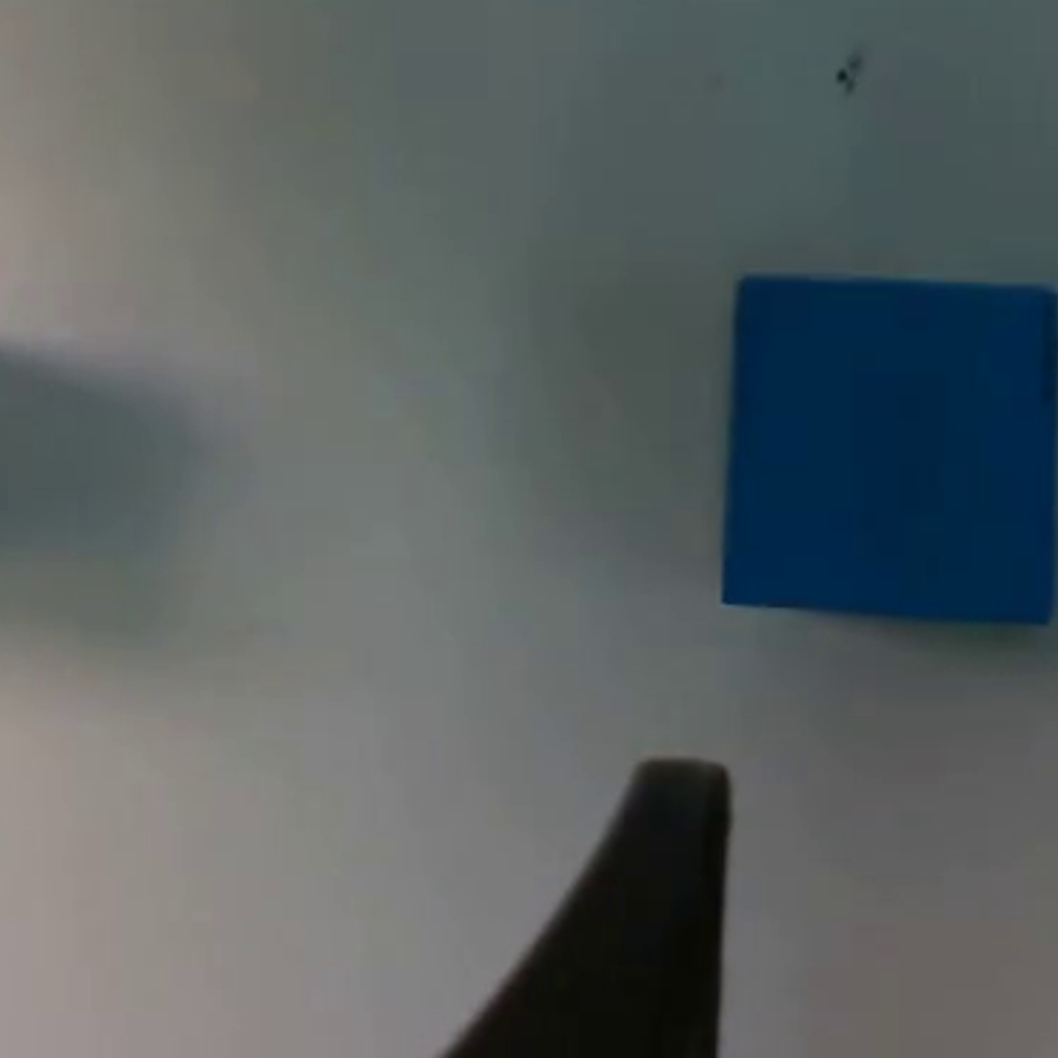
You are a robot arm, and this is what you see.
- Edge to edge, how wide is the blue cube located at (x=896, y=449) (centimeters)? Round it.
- Probably around 5 cm.
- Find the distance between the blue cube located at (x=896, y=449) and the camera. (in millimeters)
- The camera is 259 mm from the blue cube located at (x=896, y=449).
